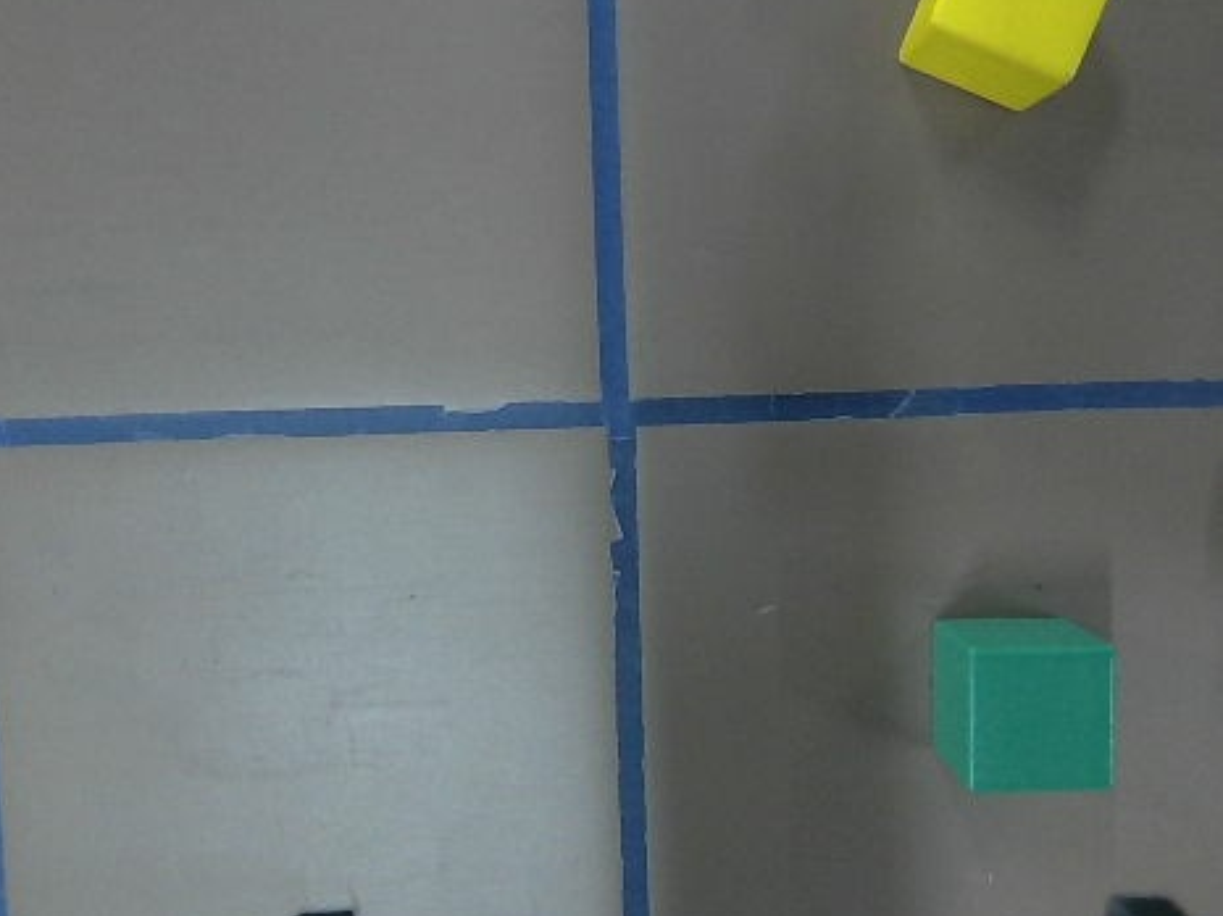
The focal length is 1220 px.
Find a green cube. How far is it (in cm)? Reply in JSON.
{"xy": [1021, 685], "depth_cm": 40.2}
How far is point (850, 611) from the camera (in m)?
0.450
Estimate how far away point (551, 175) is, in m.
0.432
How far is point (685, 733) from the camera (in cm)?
45.4
